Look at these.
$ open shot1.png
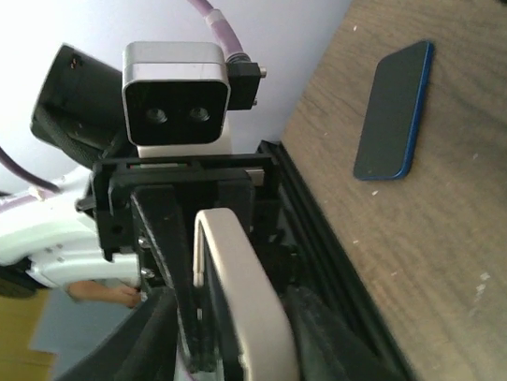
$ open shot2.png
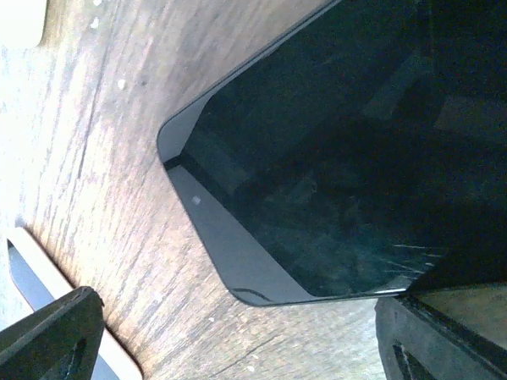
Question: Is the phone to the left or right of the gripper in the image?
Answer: right

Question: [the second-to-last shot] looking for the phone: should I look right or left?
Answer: right

